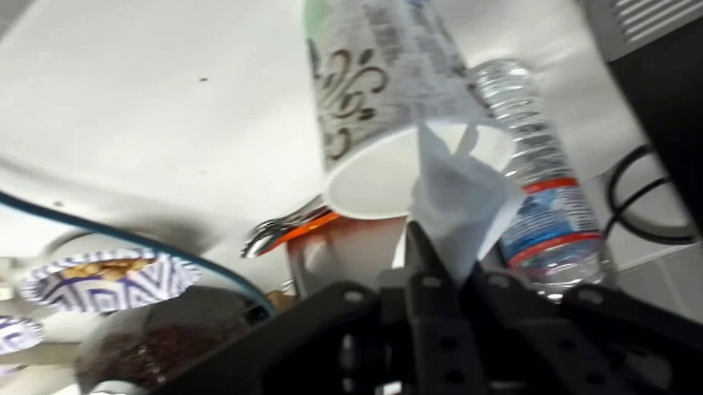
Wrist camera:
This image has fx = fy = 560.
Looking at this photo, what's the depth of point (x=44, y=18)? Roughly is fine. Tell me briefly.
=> Point (x=44, y=18) is at a depth of 26 cm.
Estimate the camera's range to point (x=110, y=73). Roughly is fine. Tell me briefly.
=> Seen from the camera, point (x=110, y=73) lies at a depth of 30 cm.
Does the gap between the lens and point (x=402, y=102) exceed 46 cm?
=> no
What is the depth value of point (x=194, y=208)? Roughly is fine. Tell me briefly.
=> Seen from the camera, point (x=194, y=208) lies at a depth of 48 cm.
